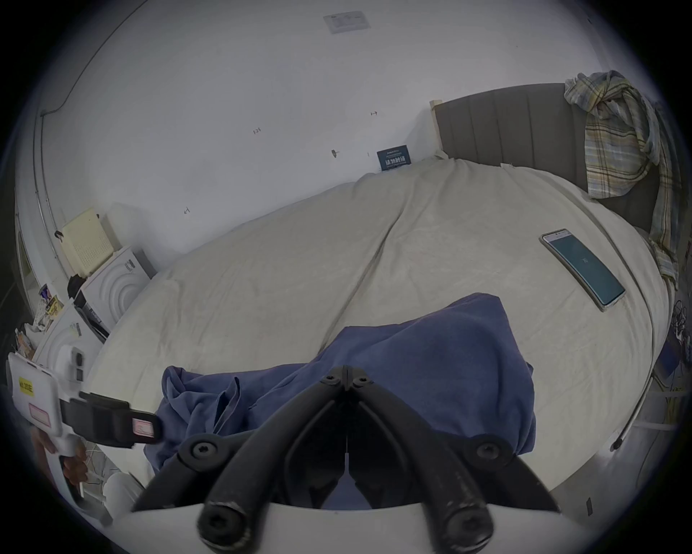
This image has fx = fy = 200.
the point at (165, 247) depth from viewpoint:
113.2 cm.
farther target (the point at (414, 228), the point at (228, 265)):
The point at (228, 265).
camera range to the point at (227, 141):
84.4 cm.
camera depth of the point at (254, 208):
107.7 cm.
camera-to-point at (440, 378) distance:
11.5 cm.
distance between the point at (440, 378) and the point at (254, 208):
122.3 cm.
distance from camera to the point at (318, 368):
17.8 cm.
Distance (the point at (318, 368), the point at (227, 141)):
123.2 cm.
